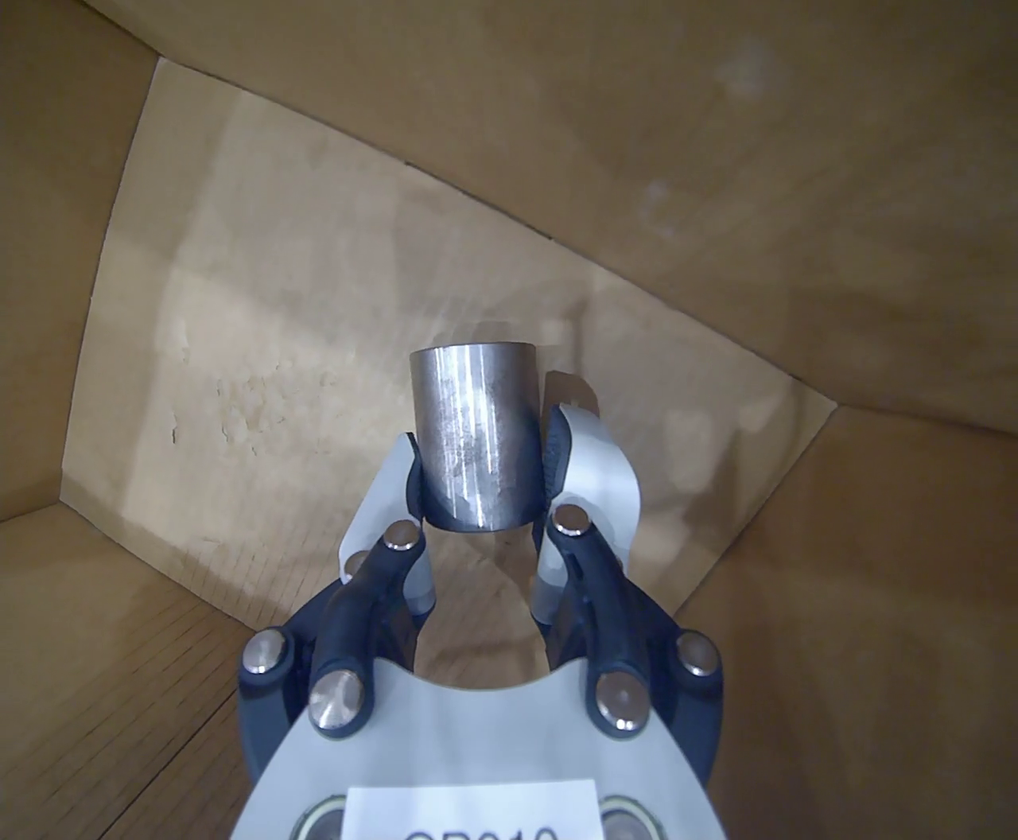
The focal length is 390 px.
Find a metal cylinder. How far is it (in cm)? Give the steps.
Position in the image: (475, 394)
Opposite edges: (472, 343), (486, 530)
Apparent size = sqrt((486 - 472)^2 + (530 - 343)^2) = 188 px
True size: about 5.0 cm
Depth = focal length * true size / apparent size = 390 * 5.0 / 188 = 10.4 cm
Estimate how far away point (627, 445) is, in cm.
14.3
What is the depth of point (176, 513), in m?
0.176
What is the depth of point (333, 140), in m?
0.134
